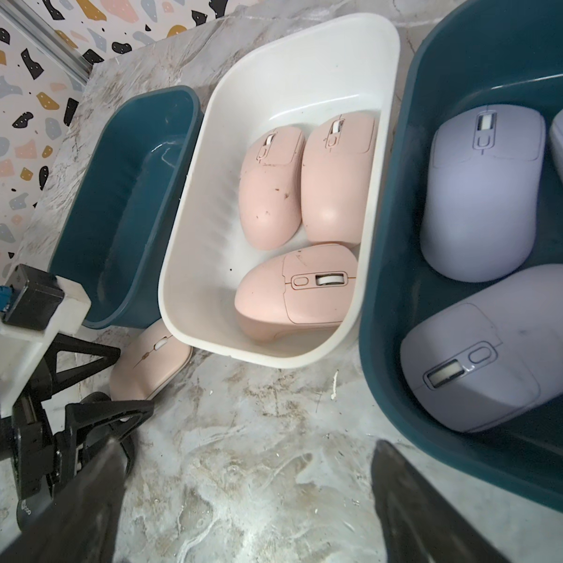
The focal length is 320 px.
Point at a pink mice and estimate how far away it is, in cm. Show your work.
Location: (294, 296)
Edge pixels: (289, 252), (305, 330)
Apparent size = sqrt((305 - 289)^2 + (330 - 252)^2) = 80 px
Physical size ≈ 5.5 cm
Depth = focal length * physical size / apparent size = 320 * 5.5 / 80 = 22.0 cm
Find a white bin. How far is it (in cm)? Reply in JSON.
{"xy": [325, 73], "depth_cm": 27.1}
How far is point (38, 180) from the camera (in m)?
0.646
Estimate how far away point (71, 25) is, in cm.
58.1
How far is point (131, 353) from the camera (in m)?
0.315
